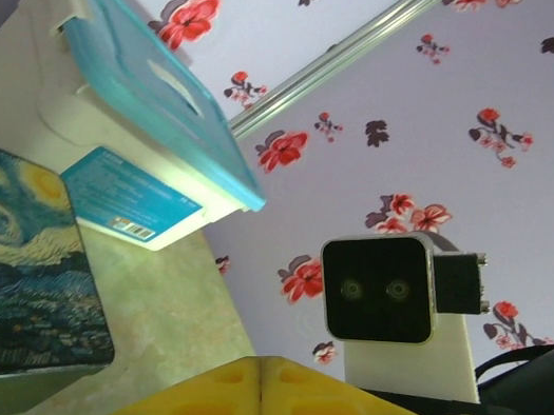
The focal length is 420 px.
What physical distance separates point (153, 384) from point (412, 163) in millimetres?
590

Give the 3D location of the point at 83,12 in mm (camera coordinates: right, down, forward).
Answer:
(-166, -168, 351)

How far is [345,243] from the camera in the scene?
16.7 centimetres

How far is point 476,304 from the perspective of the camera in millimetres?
153

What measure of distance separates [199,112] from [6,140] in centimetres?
24.0

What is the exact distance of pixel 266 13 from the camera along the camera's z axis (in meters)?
0.722

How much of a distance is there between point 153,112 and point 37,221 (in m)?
0.135

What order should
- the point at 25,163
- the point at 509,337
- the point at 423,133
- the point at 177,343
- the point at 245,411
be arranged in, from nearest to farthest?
the point at 245,411
the point at 25,163
the point at 177,343
the point at 509,337
the point at 423,133

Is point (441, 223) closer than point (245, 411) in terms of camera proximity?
No

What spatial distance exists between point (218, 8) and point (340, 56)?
29.7 centimetres

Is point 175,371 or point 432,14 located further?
point 432,14

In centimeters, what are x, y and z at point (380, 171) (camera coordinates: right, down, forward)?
(19.7, -6.9, 80.6)

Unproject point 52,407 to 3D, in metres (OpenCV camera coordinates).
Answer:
(-0.181, 0.161, 0.317)

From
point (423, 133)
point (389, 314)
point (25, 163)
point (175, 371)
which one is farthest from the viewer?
point (423, 133)

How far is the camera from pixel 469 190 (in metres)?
0.745

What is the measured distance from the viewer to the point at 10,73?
0.392 m

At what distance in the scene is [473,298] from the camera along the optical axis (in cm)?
15.3

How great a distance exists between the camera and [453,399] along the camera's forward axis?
0.498 ft

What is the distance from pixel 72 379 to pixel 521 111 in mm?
796

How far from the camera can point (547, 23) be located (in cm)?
77.1

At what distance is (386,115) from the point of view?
0.829 metres

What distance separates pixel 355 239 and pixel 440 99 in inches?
28.60
